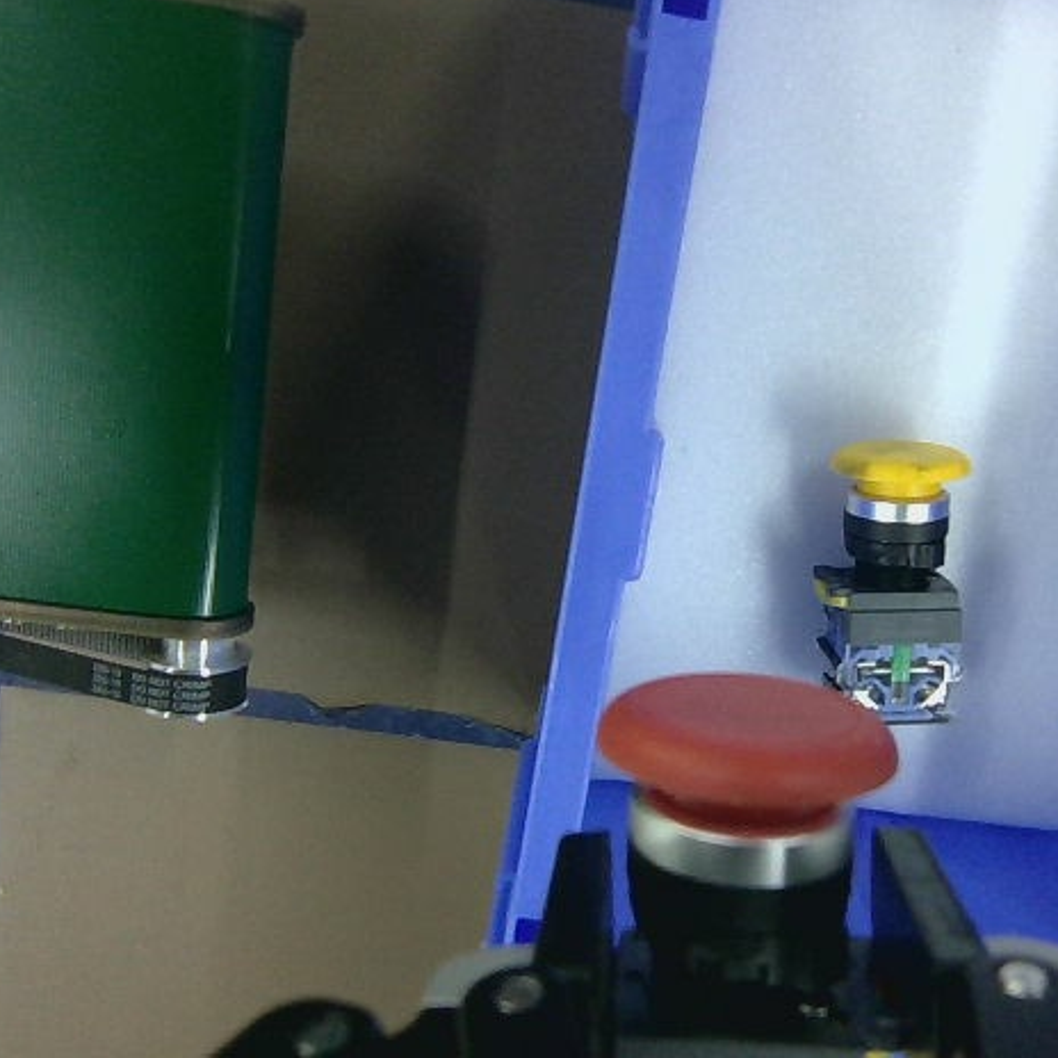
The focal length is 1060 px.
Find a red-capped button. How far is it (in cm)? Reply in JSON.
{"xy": [751, 751], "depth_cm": 13.9}
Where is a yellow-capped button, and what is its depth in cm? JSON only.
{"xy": [897, 470], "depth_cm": 28.7}
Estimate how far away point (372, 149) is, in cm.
32.3
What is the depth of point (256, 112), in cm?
25.8
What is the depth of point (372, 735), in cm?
35.9
